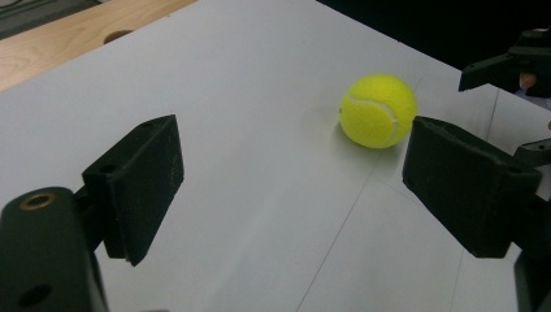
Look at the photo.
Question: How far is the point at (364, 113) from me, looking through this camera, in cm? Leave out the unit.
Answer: 23.4

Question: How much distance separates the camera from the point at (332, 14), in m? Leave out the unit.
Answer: 0.419

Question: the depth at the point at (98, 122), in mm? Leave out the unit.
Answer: 237

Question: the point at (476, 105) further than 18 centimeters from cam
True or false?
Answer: True.

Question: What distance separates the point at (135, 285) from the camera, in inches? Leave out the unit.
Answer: 6.9

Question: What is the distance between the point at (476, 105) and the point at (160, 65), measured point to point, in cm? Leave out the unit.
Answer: 37.5

